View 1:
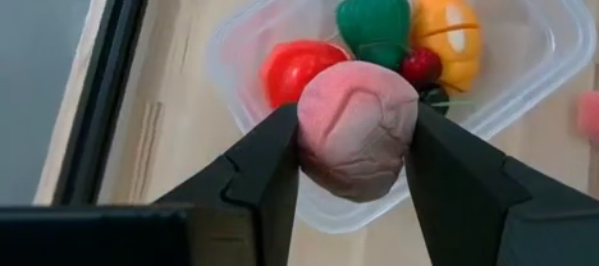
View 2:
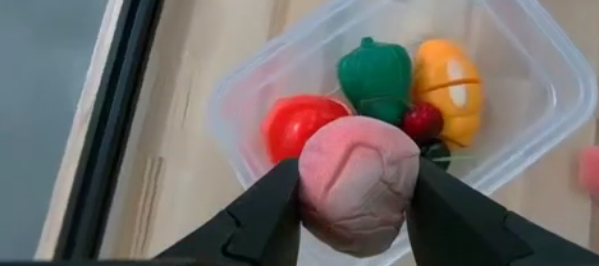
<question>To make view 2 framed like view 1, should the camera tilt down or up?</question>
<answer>down</answer>
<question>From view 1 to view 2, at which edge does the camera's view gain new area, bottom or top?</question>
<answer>top</answer>
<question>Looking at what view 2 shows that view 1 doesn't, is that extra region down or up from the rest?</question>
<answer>up</answer>
